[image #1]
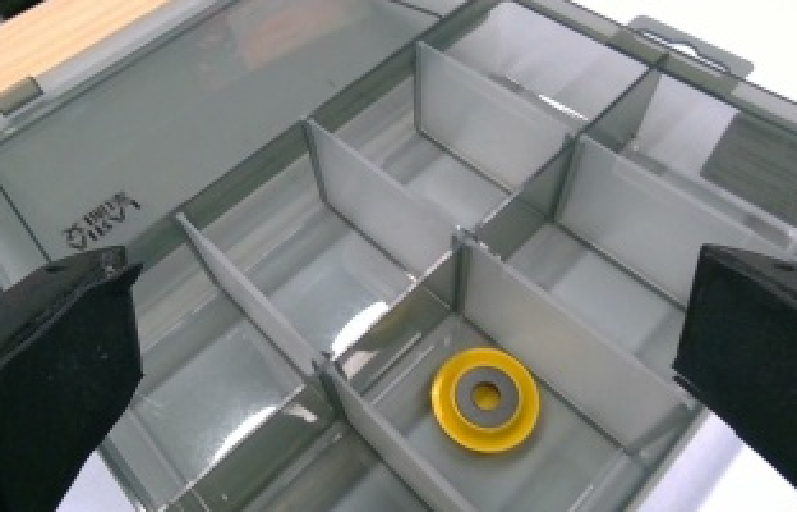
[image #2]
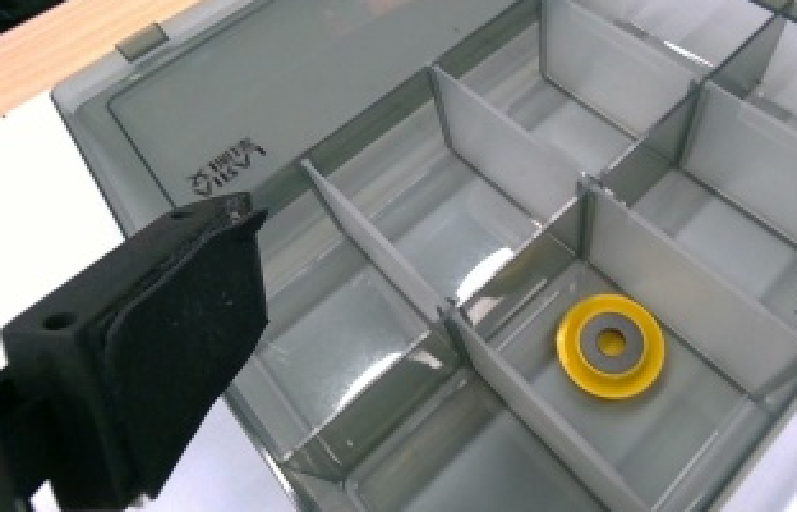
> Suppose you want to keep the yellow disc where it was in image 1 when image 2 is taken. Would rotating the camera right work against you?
no
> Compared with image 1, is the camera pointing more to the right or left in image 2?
left
